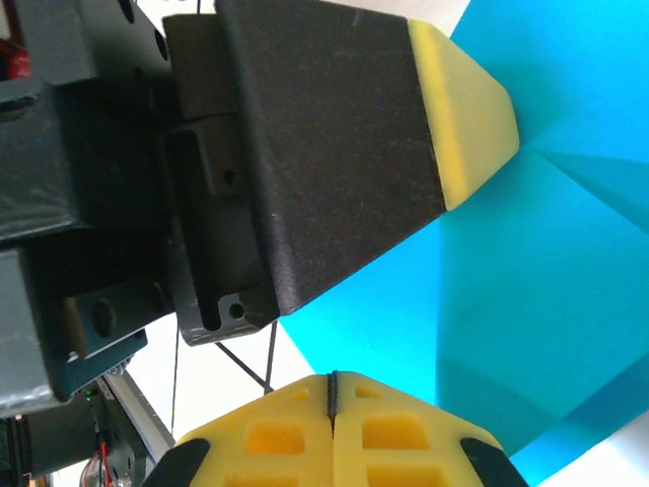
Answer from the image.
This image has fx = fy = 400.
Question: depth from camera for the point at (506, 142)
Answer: 9.1 cm or so.

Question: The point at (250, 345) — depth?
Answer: Maybe 20.0 cm.

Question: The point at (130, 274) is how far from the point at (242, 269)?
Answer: Looks like 2.1 cm.

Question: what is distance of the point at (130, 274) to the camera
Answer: The point at (130, 274) sits about 7.7 cm away.

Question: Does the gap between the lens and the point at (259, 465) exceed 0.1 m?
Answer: No

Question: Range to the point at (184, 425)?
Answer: Somewhere near 26.9 cm.

